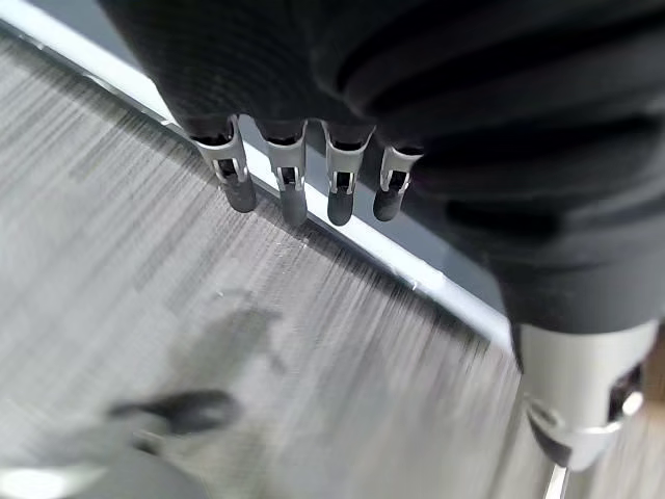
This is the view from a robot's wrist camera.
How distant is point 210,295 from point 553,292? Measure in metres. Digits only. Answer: 0.528
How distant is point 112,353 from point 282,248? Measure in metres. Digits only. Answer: 0.297
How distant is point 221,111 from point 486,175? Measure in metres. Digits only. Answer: 0.064
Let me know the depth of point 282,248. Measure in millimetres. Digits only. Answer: 576
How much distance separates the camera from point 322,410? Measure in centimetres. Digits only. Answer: 54.5
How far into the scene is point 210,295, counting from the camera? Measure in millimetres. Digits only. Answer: 530
